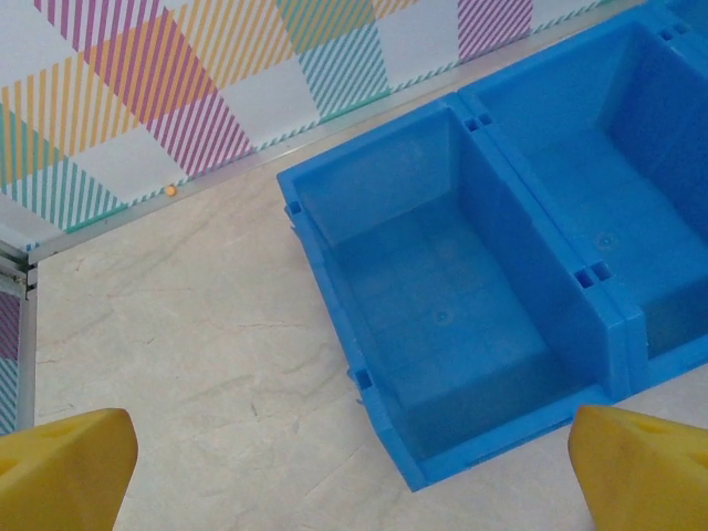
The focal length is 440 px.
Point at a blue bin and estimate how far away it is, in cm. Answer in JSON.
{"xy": [478, 326], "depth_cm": 36.2}
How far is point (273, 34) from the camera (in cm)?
41.4
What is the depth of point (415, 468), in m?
0.264
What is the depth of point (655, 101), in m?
0.336
